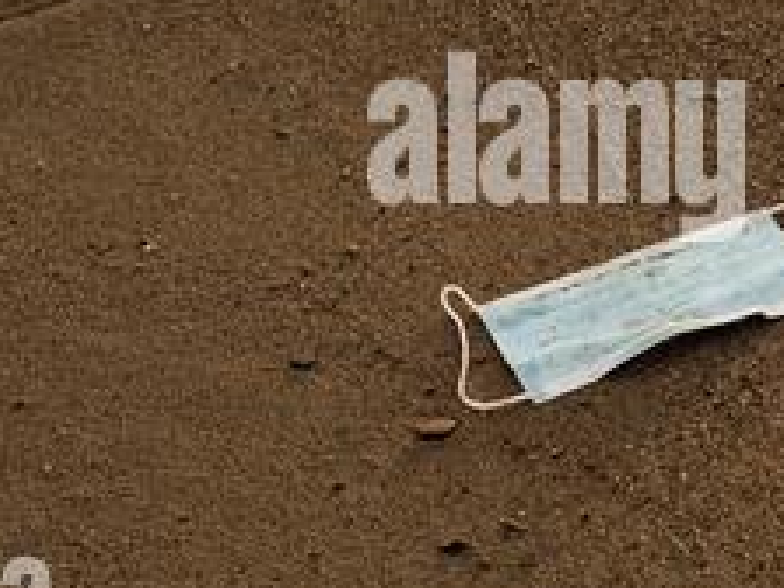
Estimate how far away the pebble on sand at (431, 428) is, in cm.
269.1
